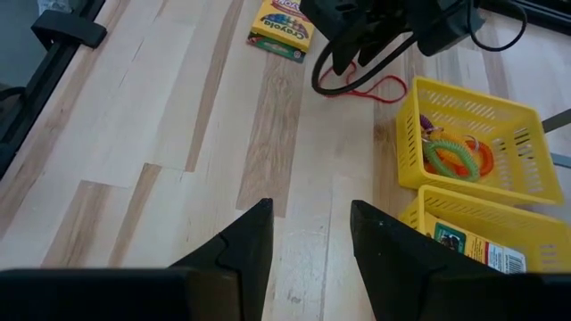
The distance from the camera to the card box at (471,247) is 10.5 inches.
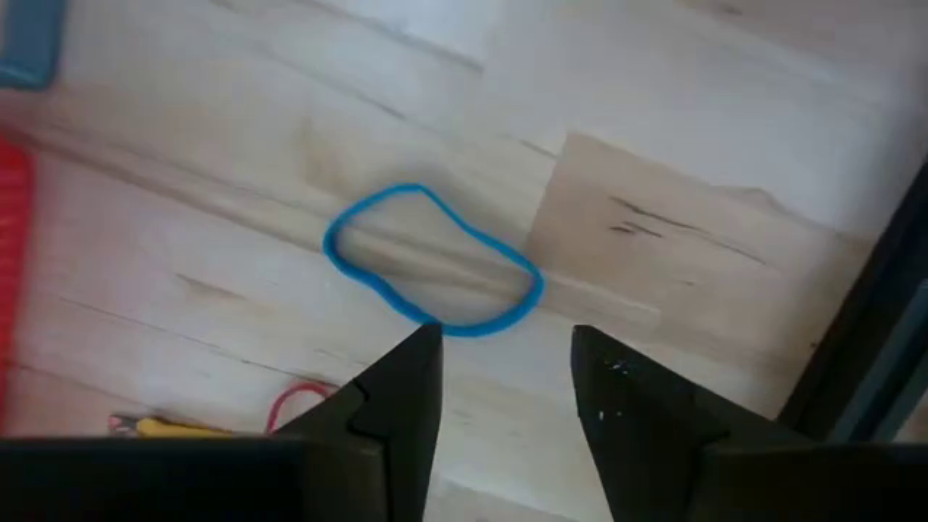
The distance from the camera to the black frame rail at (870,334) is 5.7 inches.
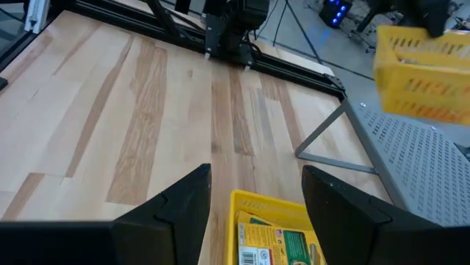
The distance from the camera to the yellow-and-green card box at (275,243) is 11.8 inches.
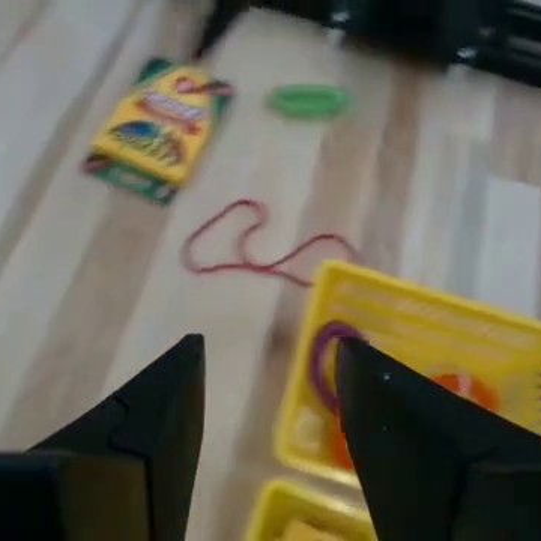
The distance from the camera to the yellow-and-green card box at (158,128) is 14.0 inches.
